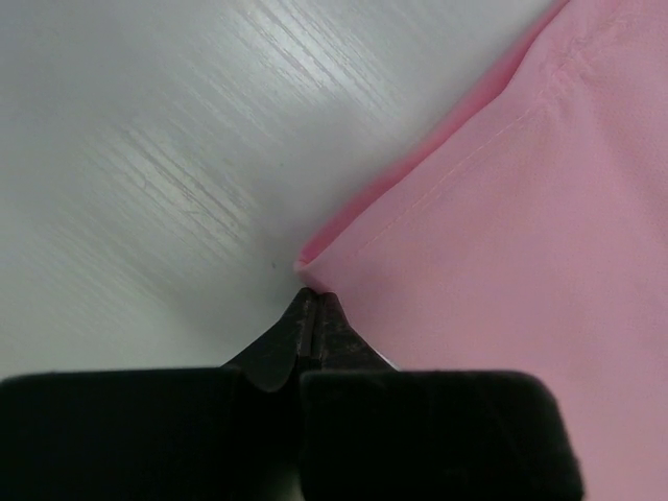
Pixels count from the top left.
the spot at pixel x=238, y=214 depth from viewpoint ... 13.9 cm
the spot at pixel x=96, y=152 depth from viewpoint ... 13.0 cm
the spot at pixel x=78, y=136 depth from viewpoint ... 12.8 cm
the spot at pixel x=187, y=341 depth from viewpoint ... 15.1 cm
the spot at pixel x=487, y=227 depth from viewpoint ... 14.4 cm
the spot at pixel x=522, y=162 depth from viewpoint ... 13.8 cm
